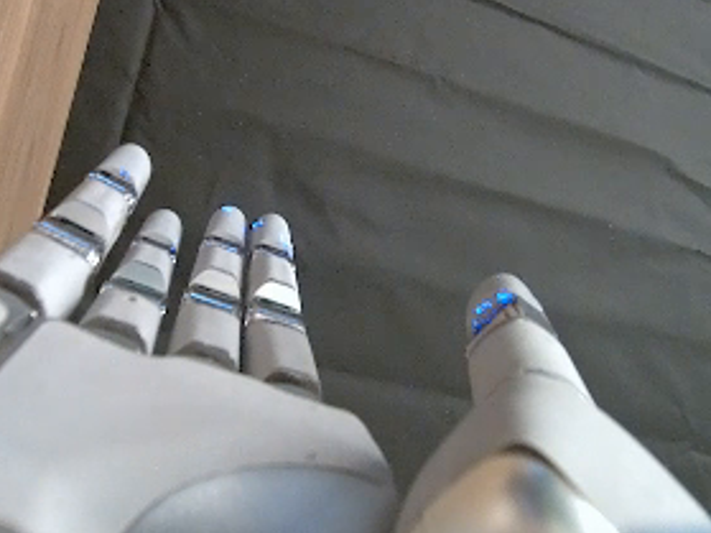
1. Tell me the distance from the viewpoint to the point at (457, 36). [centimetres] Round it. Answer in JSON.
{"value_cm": 58}
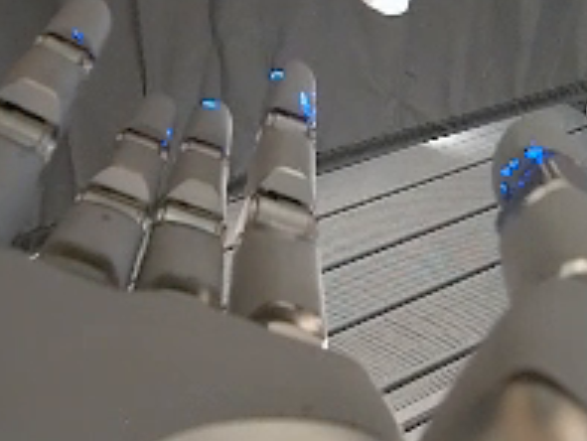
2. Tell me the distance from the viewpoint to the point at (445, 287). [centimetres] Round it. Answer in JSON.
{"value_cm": 182}
